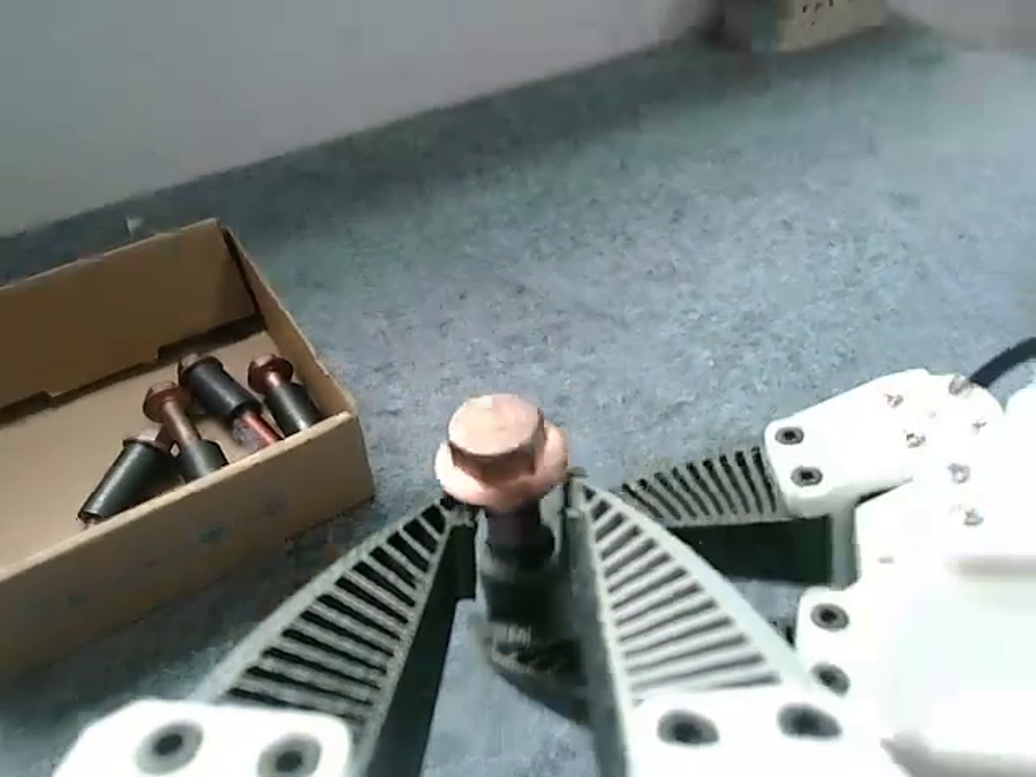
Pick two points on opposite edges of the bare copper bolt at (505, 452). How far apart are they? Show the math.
Actual size ≈ 1.8 cm
Edges: (483, 507), (526, 402)
Apparent size = √((526 - 483)² + (507 - 402)²) = 113 px
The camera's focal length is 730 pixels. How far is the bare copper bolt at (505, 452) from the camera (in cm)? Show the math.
Depth = focal length · actual size / apparent size = 730 · 1.8 / 113 = 11.6 cm
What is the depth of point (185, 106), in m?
0.439
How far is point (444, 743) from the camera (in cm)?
23.2
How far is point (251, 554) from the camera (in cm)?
27.2
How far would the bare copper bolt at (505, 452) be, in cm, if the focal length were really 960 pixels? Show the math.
Depth = focal length · actual size / apparent size = 960 · 1.8 / 113 = 15.3 cm
